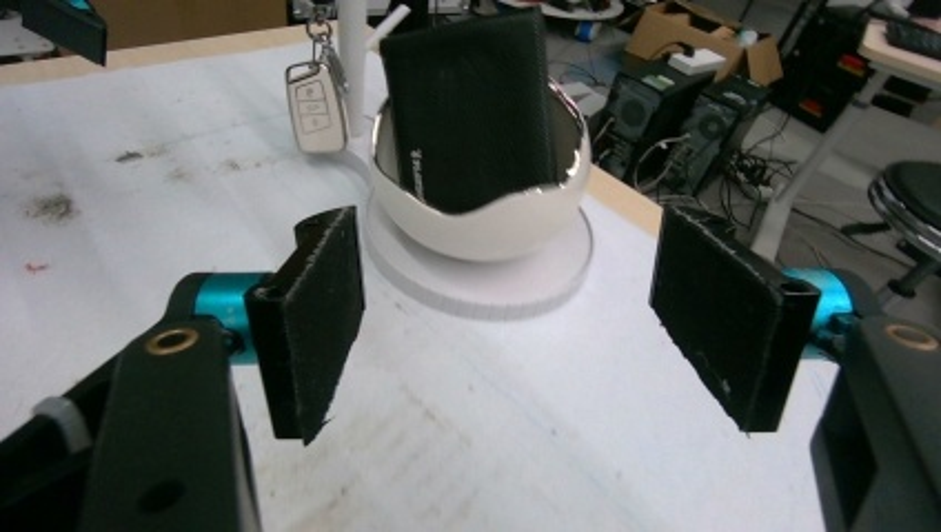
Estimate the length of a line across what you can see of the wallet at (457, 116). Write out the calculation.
Real span: about 9.4 cm
Edge pixels: (393, 126), (549, 102)
Span in the image = sqrt((549 - 393)^2 + (126 - 102)^2) = 158 px
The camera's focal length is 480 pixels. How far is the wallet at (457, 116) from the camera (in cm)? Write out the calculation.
Distance from the camera = focal length * real span / span in the image = 480 * 9.4 / 158 = 28.6 cm
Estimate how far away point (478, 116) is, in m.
0.28
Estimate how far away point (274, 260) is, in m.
0.31
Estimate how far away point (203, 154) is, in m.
0.37
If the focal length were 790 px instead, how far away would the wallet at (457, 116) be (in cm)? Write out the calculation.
Distance from the camera = focal length * real span / span in the image = 790 * 9.4 / 158 = 47.0 cm
